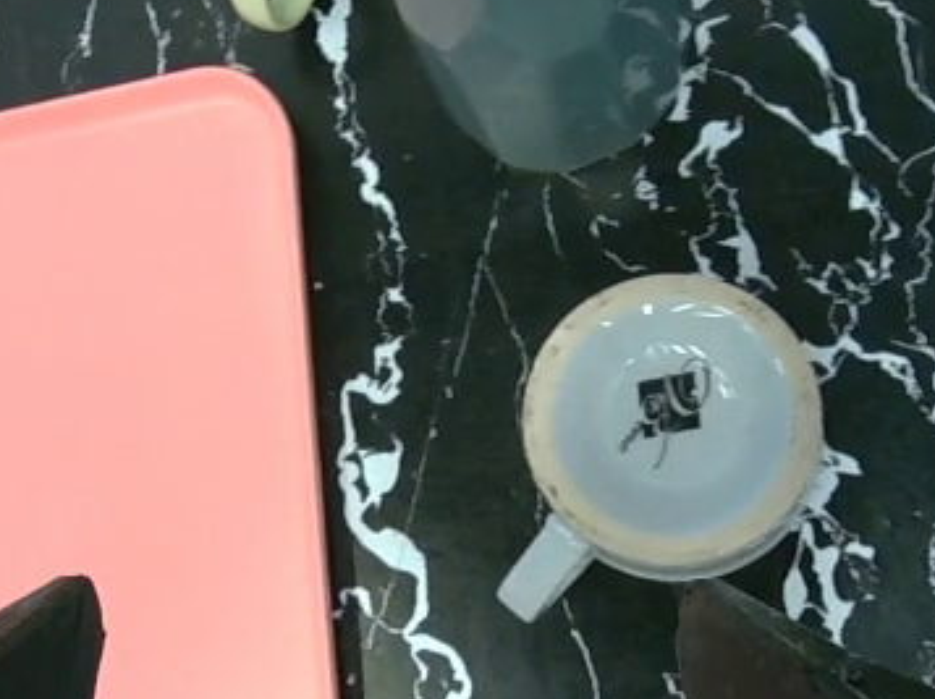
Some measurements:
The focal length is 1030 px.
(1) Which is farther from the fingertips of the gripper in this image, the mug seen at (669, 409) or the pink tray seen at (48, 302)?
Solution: the pink tray
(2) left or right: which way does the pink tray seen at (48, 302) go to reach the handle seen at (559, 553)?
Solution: right
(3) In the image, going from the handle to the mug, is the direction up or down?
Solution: up
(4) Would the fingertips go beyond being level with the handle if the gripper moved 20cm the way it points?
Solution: yes
